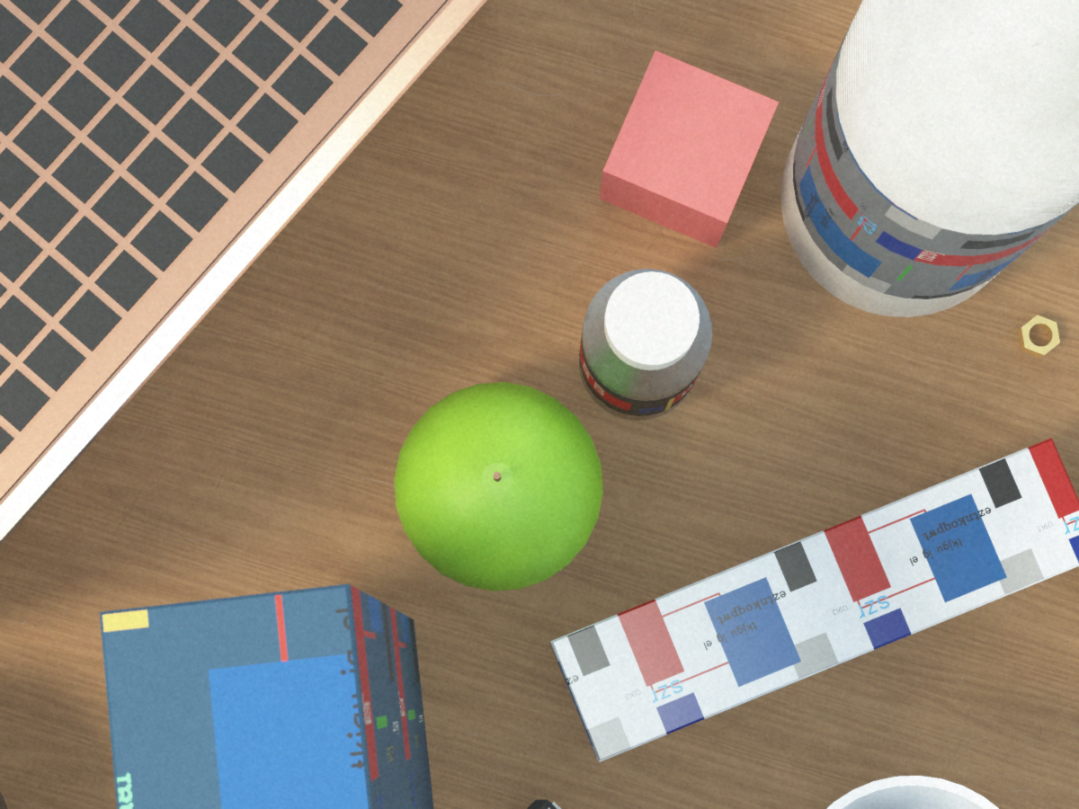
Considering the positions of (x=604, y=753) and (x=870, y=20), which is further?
(x=604, y=753)

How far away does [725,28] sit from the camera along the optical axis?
85.4 centimetres

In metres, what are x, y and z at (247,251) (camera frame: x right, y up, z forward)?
(-0.080, 0.042, 0.637)

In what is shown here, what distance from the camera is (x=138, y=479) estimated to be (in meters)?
0.833

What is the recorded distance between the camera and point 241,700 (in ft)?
1.737

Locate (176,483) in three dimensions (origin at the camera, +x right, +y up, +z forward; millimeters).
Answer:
(-130, -28, 833)

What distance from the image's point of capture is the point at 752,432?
836 millimetres

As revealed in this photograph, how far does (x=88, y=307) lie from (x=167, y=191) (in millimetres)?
50

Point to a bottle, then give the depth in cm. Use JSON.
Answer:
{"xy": [644, 343], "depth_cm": 73.9}

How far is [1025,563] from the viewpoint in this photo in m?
0.792

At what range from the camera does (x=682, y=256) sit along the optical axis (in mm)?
843

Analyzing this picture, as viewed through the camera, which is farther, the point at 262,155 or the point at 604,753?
the point at 262,155

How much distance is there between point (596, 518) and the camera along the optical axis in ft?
2.599

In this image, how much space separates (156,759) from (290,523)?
30.6 centimetres

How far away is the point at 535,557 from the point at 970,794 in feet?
0.529

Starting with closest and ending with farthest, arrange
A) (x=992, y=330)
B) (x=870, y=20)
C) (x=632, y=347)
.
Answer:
(x=870, y=20) < (x=632, y=347) < (x=992, y=330)

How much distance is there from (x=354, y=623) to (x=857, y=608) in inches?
11.61

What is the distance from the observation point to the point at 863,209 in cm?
71.8

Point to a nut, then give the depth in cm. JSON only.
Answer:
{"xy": [1048, 328], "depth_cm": 83.5}
